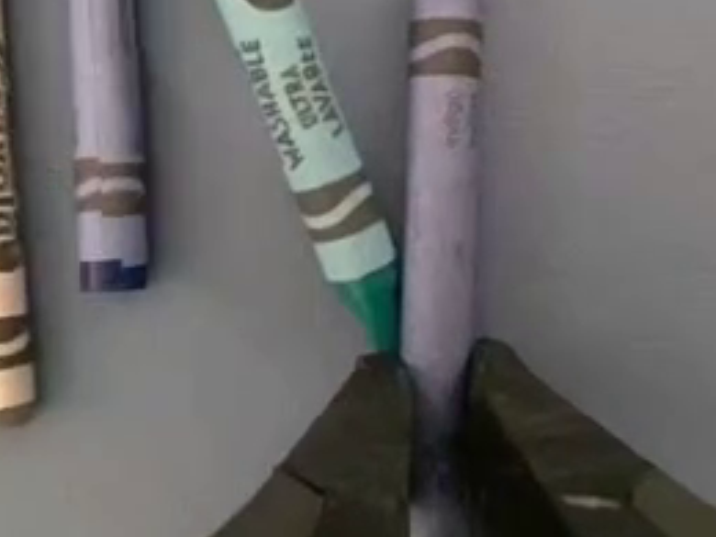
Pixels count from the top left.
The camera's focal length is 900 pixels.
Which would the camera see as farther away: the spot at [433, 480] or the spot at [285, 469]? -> The spot at [433, 480].
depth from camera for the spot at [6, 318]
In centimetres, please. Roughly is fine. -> Approximately 10 cm.
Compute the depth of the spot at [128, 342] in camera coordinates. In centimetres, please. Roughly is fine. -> Approximately 10 cm.
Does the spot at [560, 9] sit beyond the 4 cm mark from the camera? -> Yes.
